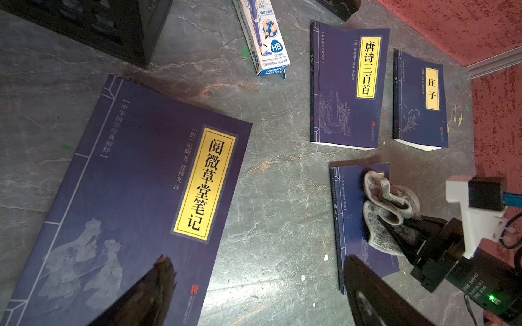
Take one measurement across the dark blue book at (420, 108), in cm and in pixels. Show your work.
True span: about 19.1 cm
Edges: (420, 59), (420, 149)
Span in pixels = 149 - 59 = 90 px
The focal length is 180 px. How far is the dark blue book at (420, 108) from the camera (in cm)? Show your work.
Depth = focal length * true span / span in pixels = 180 * 19.1 / 90 = 38.2 cm
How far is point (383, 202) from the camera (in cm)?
29.6
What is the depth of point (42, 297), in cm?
12.9
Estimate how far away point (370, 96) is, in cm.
31.4
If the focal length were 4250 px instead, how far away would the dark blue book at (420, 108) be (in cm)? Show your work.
Depth = focal length * true span / span in pixels = 4250 * 19.1 / 90 = 901.9 cm
